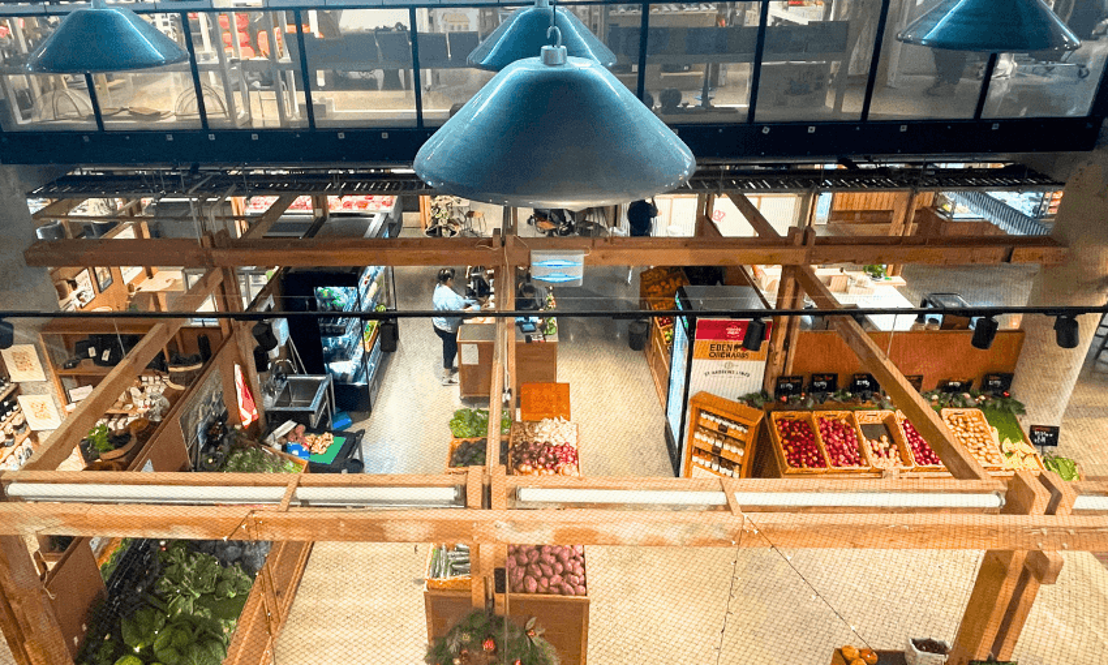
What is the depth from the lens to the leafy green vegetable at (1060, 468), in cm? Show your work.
Opposite edges: (1043, 463), (1079, 473)
Physical size across the view: about 38.7 cm
Apparent size = sqrt((1079 - 1043)^2 + (473 - 463)^2) = 37 px
Focal length: about 740 px
Depth = focal length * physical size / apparent size = 740 * 38.7 / 37 = 774.0 cm
